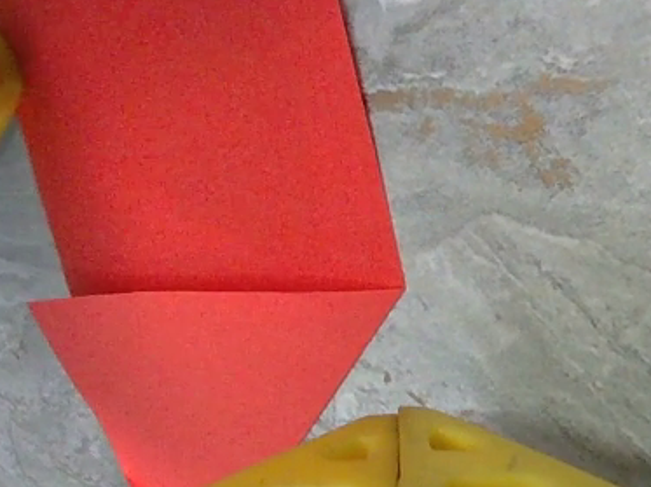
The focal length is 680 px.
**Question:** Camera-to-point at 332,369 range?
**Answer:** Judging by eye, the point at 332,369 is 12.2 centimeters from the camera.

**Question:** Depth check: which is nearer the camera, the point at 404,473 or the point at 109,327?
**Answer:** Of the point at 109,327 and the point at 404,473, the one nearer the lens is the point at 404,473.

**Question:** Which of the two, the point at 369,360 or the point at 369,48, is further from the camera?
**Answer:** Comparing the point at 369,360 with the point at 369,48, the object at greater depth is the point at 369,360.

